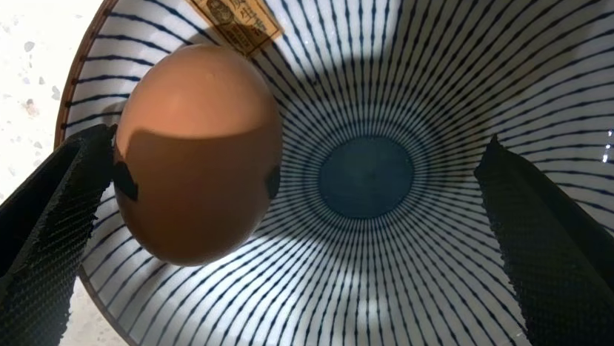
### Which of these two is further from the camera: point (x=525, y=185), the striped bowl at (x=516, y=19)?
My answer is the striped bowl at (x=516, y=19).

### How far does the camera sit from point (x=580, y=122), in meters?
Maybe 0.151 m.

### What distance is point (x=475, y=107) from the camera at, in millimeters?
151 mm from the camera.

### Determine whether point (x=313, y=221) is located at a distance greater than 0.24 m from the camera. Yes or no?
No

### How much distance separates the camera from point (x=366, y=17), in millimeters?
134 mm from the camera.

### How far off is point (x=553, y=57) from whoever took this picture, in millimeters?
Approximately 143 mm.

